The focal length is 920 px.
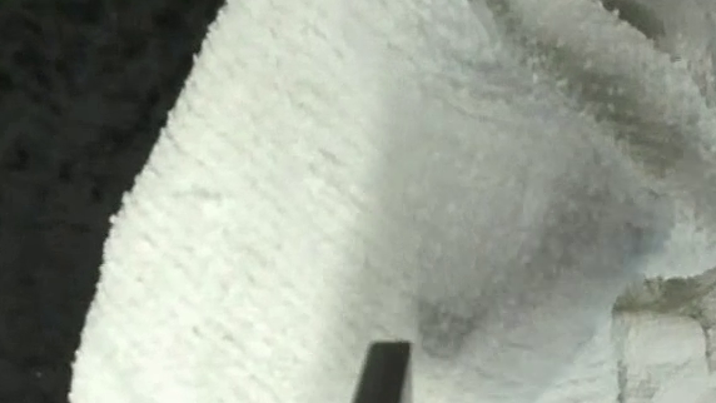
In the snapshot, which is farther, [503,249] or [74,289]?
[74,289]

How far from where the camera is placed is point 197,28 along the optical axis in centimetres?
23.0

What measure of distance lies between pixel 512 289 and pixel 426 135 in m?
0.03

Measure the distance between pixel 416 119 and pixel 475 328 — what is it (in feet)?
0.14

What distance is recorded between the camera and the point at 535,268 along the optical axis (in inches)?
6.76

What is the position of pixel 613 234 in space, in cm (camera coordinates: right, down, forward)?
(4.8, 0.6, 16.7)

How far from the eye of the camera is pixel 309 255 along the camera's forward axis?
19.1 centimetres

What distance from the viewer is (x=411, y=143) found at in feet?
0.58

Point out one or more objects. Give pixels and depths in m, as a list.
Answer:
- white cloth [433,193]: 0.177 m

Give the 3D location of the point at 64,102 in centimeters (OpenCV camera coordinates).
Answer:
(-7.1, -2.4, 24.0)

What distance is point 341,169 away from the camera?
185 millimetres

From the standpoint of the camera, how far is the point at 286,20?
0.613ft

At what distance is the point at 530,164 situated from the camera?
0.550 ft

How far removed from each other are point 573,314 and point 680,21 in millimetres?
65

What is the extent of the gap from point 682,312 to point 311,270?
90mm

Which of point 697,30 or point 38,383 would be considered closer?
point 697,30

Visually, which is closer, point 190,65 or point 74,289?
point 190,65

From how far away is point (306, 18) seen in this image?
18.4cm
